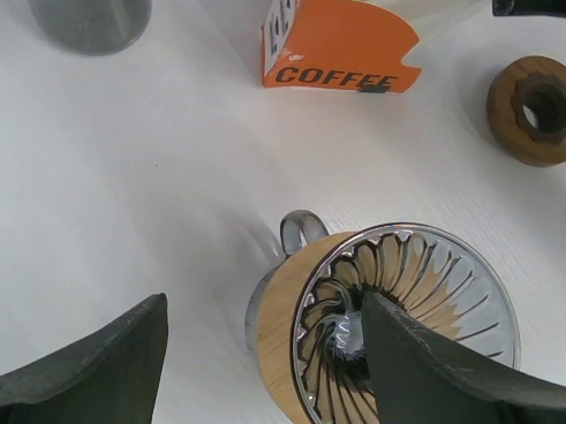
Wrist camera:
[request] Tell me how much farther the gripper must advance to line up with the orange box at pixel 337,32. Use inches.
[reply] 8.3 in
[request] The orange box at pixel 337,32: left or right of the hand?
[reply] Right
